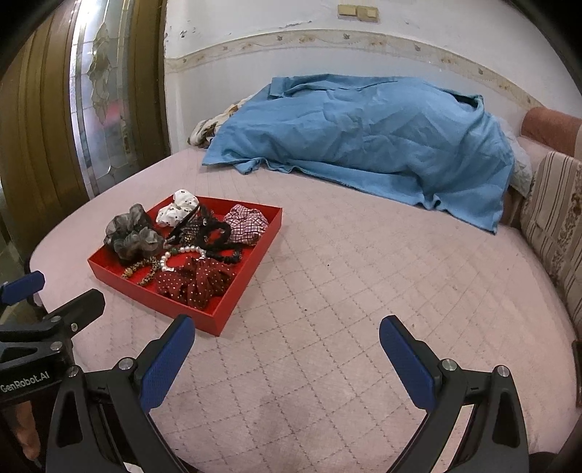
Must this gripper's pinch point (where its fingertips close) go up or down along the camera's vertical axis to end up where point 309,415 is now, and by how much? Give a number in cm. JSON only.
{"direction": "down", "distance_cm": 10.3}

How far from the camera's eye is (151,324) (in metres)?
0.212

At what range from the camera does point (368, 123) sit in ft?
1.668

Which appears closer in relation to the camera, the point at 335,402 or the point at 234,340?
the point at 335,402

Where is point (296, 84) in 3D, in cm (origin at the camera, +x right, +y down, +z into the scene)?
(3.9, -69.1, 74.1)

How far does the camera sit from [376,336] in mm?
221

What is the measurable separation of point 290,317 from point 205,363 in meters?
0.104

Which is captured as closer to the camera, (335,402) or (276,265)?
(335,402)

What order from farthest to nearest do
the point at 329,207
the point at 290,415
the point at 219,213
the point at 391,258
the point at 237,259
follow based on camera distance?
the point at 329,207 > the point at 219,213 > the point at 391,258 > the point at 237,259 > the point at 290,415

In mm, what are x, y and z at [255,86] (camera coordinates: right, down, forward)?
(-151, -779, 842)

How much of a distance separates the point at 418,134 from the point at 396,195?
18.8 centimetres

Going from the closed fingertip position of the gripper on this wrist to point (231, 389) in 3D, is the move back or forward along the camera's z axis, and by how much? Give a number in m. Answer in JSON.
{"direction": "forward", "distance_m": 0.039}

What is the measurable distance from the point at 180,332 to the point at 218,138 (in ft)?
2.493

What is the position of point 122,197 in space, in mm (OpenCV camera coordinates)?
(-480, -157, 505)

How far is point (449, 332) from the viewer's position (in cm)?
21.6

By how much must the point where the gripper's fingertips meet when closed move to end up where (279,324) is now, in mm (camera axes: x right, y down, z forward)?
(-9, 42, 102)

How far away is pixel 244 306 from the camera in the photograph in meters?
0.249

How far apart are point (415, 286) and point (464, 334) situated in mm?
106

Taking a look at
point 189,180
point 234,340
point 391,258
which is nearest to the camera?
point 234,340

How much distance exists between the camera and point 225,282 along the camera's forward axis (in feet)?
0.821

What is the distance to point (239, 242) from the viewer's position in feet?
1.086

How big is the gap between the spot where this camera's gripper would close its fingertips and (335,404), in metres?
0.110

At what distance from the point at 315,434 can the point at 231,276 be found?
7.37 inches

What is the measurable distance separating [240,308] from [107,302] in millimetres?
191

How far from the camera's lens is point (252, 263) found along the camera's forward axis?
0.919ft

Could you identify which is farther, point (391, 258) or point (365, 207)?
point (365, 207)

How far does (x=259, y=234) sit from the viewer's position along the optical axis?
313 mm
